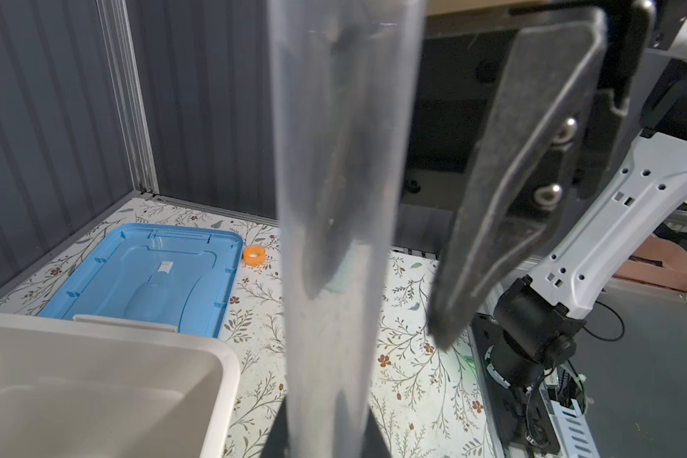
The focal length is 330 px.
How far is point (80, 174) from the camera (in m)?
0.634
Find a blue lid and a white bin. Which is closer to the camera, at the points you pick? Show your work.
Blue lid: at (156, 274), depth ≈ 55.1 cm
White bin: at (29, 415), depth ≈ 30.1 cm
Compare the depths: 30.1 < 55.1
Closer to the camera: white bin
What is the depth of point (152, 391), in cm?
28.8
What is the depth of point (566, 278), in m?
0.373
